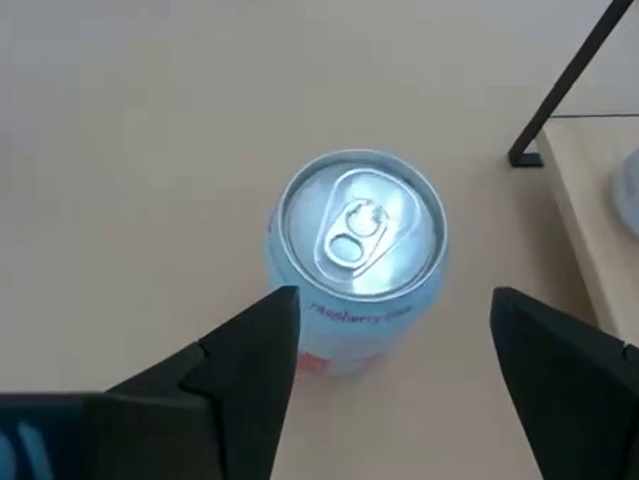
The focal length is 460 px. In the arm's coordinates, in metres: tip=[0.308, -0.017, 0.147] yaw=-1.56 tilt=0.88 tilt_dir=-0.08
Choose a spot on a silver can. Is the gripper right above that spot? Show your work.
Silver can: at (358, 256)
Where the gripper would land: (376, 353)
Offset right in the picture ≈ -0.008 m
Offset up in the picture ≈ 0.023 m
Picture right, in the arm's axes = (cos(yaw), sin(yaw)) = (cos(-1.56), sin(-1.56)) = (0.011, -1.000)
Picture up, in the arm's axes = (-sin(yaw), cos(yaw)) = (1.000, 0.011)
Move = offset right × picture right + offset up × picture up = -0.008 × (0.011, -1.000) + 0.023 × (1.000, 0.011) = (0.023, 0.008) m
Target = tip + move = (0.308, -0.017) + (0.023, 0.008) = (0.331, -0.009) m
Length of the move = √(0.023² + 0.008²) = 0.024 m
Lined up (within 0.02 m)? 0.024 ≥ 0.02, so no
